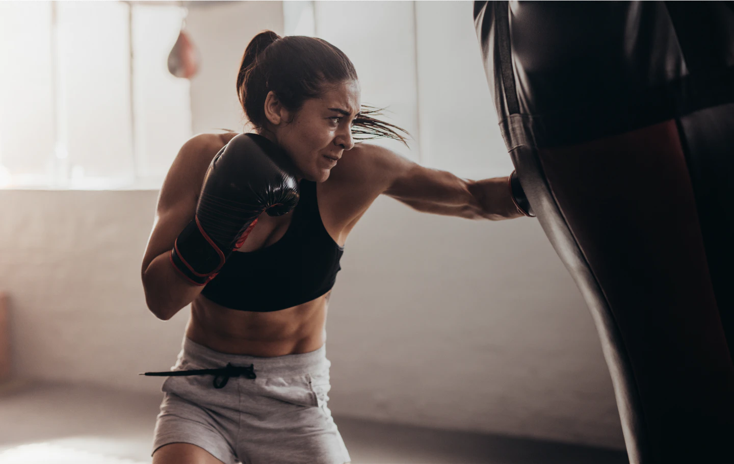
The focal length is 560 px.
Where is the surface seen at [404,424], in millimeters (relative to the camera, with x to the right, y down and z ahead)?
(174, 880, 2549)

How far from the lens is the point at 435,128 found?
254cm

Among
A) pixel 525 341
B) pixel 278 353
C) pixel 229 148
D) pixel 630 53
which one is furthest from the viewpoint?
pixel 525 341

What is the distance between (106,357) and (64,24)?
2070 millimetres

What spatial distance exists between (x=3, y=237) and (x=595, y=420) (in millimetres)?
3492

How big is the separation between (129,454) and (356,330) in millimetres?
1116

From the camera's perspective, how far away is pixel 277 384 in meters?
1.31

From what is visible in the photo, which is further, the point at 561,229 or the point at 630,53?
the point at 561,229

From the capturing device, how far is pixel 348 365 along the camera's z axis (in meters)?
2.65

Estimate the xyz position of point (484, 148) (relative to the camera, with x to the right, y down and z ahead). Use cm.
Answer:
(52, -37, 245)

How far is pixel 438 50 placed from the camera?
8.16 ft

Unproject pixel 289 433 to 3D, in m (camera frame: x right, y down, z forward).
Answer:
(-0.18, 0.47, 1.30)

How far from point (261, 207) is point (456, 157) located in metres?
1.60

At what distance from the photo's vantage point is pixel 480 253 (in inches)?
94.3

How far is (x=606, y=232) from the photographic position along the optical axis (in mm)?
493

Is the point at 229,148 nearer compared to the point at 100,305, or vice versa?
the point at 229,148

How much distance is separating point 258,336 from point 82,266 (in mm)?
2368

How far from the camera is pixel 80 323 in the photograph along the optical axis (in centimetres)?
328

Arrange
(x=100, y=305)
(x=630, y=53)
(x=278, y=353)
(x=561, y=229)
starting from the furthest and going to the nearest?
(x=100, y=305), (x=278, y=353), (x=561, y=229), (x=630, y=53)

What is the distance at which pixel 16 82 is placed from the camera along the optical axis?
3605 millimetres

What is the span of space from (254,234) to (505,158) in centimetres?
148

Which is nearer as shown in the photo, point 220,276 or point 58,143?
point 220,276

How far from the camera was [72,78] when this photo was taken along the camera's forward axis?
3.45 meters
